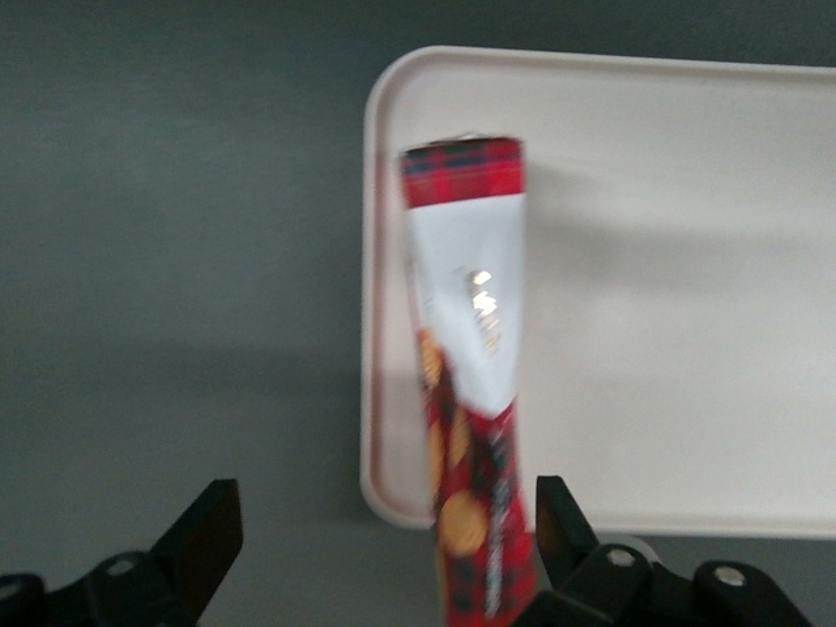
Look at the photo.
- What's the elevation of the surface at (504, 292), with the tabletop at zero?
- 9.2 cm
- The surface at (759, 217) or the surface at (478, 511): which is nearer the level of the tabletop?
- the surface at (759, 217)
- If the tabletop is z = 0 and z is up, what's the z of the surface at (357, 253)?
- 0.0 cm
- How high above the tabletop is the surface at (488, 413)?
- 9.9 cm
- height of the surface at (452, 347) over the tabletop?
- 9.3 cm
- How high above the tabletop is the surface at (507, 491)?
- 10.3 cm
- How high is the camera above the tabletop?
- 26.6 cm
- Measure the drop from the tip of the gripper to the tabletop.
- 12.5 cm
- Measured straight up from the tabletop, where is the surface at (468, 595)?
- 10.7 cm
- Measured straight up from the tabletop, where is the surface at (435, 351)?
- 9.0 cm
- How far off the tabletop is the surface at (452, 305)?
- 9.3 cm
